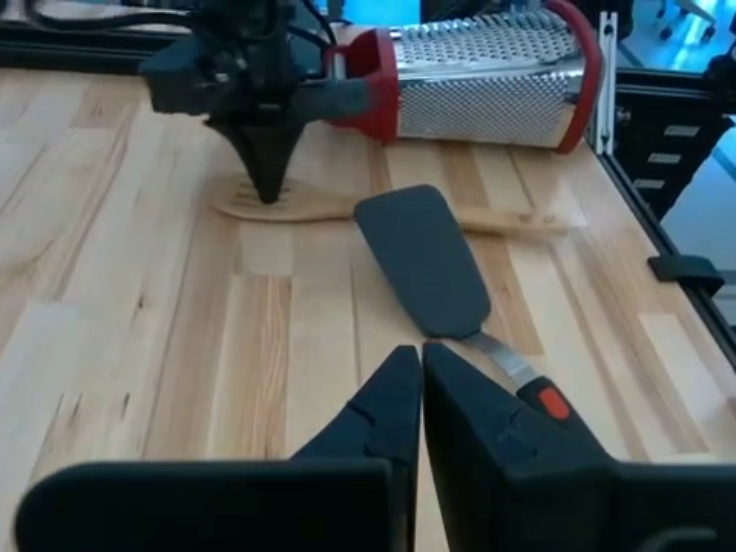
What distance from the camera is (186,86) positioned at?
0.321m

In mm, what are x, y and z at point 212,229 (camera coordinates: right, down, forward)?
(-124, -37, 400)

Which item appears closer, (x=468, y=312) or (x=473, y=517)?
(x=473, y=517)

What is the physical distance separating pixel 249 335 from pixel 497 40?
35.6 cm

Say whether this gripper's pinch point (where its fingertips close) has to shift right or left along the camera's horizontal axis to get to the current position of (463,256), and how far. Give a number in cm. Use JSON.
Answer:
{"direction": "right", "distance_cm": 6.0}

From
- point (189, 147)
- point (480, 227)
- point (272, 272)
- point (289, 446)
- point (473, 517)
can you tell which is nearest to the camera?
point (473, 517)

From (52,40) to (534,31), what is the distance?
1.706 ft

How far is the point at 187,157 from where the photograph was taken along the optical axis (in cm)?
46.0

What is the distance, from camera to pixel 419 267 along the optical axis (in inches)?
14.13

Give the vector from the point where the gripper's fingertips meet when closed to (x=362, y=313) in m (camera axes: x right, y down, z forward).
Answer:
(-0.016, 0.007, 0.246)

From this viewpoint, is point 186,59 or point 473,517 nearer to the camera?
point 473,517

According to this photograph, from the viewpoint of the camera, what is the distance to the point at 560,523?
44 mm

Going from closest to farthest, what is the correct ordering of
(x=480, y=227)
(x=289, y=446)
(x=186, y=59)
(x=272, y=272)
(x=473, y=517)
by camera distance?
(x=473, y=517), (x=289, y=446), (x=186, y=59), (x=272, y=272), (x=480, y=227)

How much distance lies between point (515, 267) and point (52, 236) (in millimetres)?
360

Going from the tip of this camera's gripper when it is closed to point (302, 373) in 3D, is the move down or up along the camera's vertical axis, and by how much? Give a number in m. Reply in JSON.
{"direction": "down", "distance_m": 0.042}

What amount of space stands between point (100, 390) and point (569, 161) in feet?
1.547

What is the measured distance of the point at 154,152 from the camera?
46.1 cm

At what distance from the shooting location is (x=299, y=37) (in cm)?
54.2

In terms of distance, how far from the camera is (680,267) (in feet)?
1.344

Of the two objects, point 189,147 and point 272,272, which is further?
point 189,147

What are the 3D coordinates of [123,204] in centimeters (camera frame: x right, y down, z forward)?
(-20.1, -5.9, 41.0)

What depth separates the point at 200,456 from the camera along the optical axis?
10.87 inches

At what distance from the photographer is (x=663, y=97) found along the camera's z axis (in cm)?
60.4

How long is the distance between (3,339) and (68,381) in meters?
0.056

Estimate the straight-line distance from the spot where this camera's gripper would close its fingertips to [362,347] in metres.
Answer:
0.228

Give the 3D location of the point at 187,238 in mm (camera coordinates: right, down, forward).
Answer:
(-140, -29, 389)

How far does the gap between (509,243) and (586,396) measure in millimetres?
147
